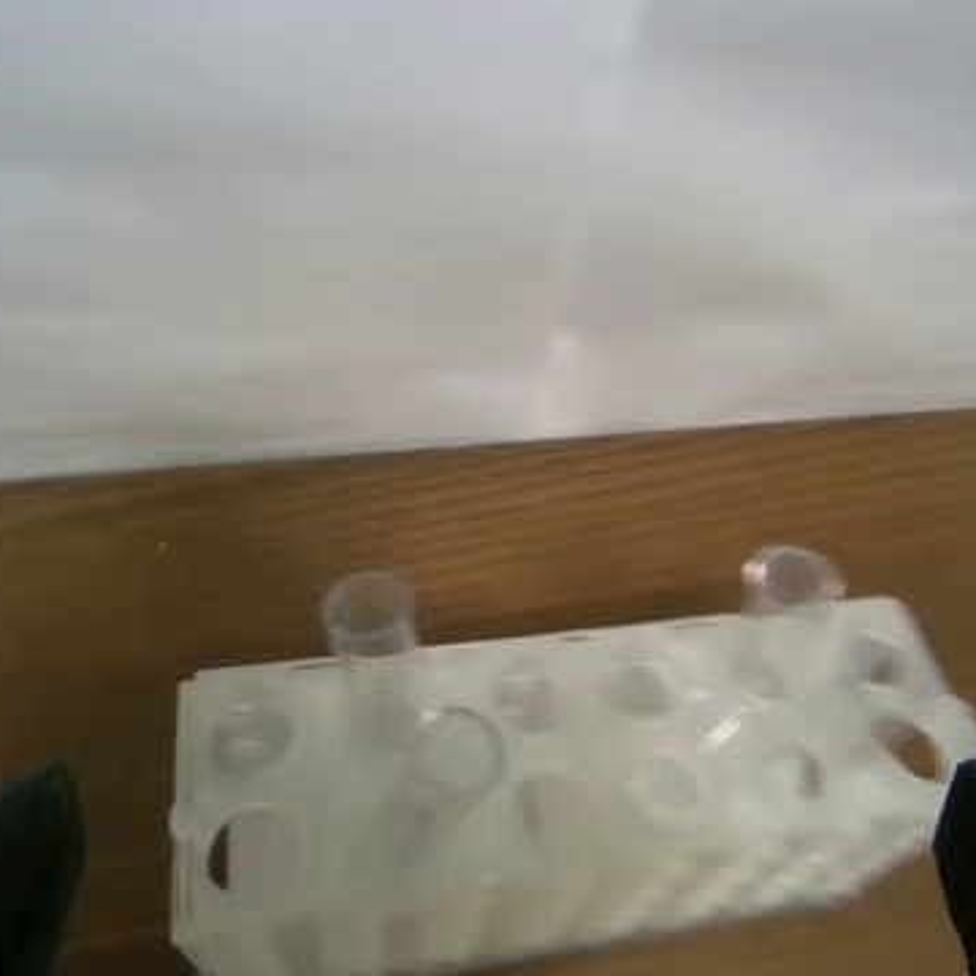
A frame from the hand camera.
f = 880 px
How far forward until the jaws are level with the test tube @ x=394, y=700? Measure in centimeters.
8.2
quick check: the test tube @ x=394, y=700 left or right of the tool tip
left
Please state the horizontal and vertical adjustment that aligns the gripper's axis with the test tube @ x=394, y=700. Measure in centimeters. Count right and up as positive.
[-3.0, -5.5]
